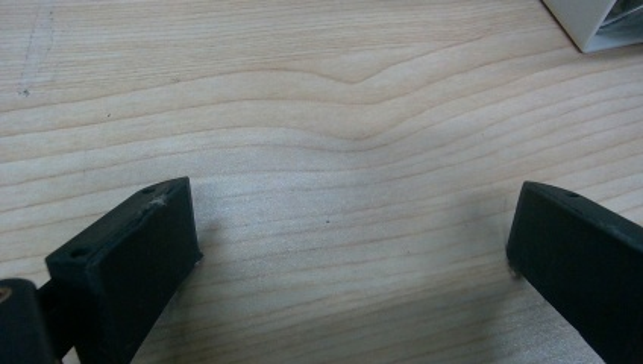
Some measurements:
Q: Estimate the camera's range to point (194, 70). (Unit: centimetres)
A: Approximately 12.7 centimetres.
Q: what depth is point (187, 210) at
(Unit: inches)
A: Looks like 3.2 inches.
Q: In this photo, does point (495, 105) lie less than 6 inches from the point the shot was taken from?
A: Yes
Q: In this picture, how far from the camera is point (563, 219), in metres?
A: Maybe 0.068 metres.
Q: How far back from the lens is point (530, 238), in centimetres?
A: Its depth is about 7.8 centimetres.
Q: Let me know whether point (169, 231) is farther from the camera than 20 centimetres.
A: No
